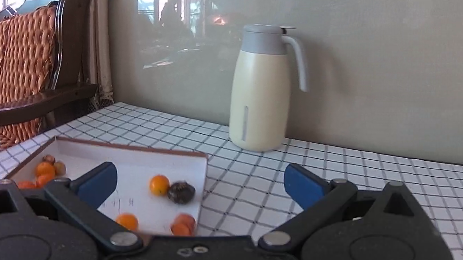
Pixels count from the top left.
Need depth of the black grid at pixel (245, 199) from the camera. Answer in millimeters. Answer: About 412 mm from the camera.
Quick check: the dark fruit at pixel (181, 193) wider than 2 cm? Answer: yes
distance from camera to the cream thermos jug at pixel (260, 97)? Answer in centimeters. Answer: Depth: 52.9 cm.
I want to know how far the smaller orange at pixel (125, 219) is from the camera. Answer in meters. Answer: Depth: 0.317 m.
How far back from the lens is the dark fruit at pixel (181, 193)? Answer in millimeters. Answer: It's about 390 mm away.
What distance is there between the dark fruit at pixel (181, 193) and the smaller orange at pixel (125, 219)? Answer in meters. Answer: Roughly 0.104 m.
